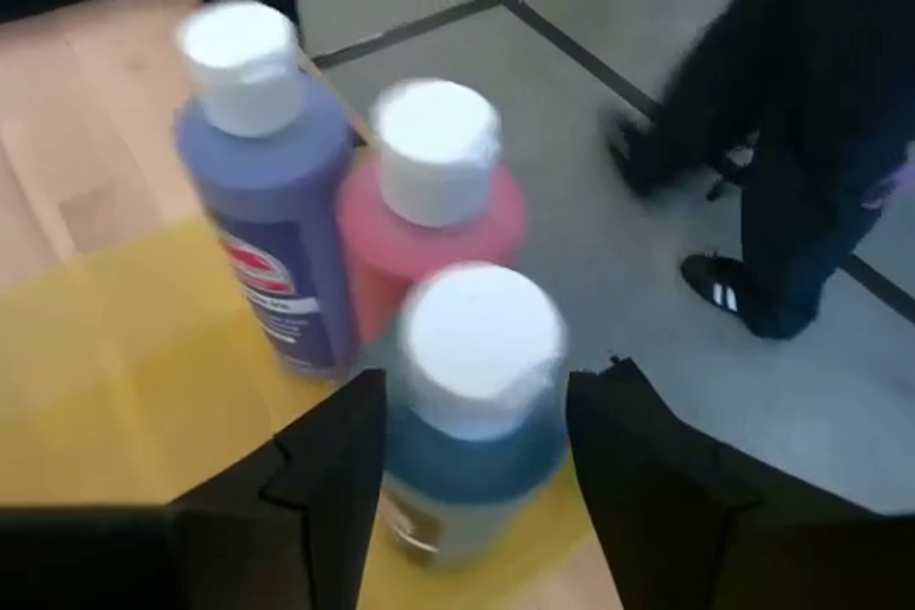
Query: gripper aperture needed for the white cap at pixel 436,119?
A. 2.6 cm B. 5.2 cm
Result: A. 2.6 cm
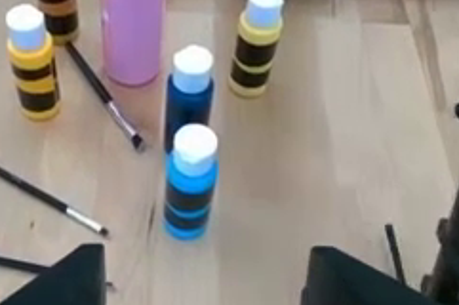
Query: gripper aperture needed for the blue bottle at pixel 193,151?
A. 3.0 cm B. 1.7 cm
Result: A. 3.0 cm
